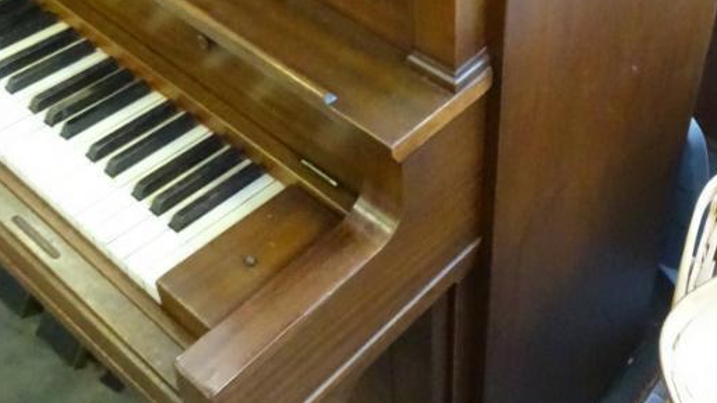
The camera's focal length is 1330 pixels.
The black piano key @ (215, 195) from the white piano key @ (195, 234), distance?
3.4 centimetres or so.
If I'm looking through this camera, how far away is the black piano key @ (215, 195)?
The camera is 95.7 centimetres from the black piano key @ (215, 195).
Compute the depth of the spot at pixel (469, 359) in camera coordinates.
It's roughly 112.9 centimetres from the lens.
